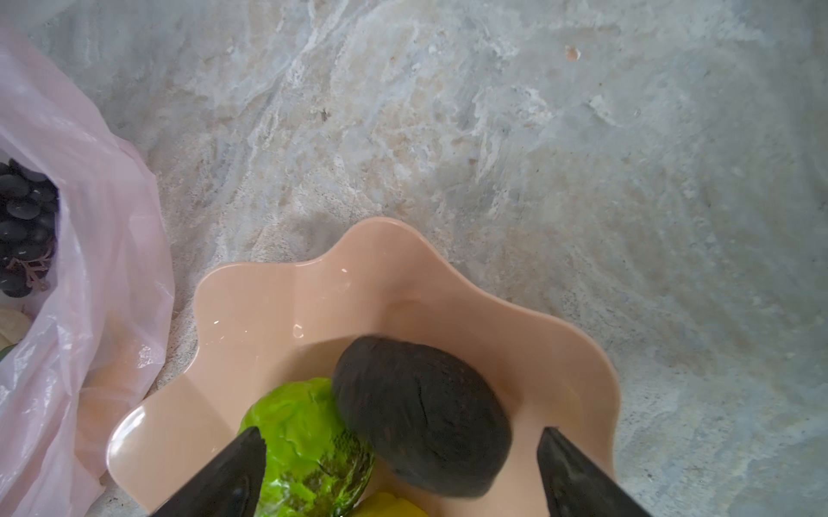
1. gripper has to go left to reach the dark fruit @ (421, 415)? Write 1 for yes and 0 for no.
0
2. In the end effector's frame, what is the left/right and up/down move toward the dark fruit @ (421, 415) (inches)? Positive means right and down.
0.4, 0.9
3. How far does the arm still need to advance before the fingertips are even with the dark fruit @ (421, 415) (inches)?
1.1
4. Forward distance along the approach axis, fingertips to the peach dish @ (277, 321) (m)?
0.086
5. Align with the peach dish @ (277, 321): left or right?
left
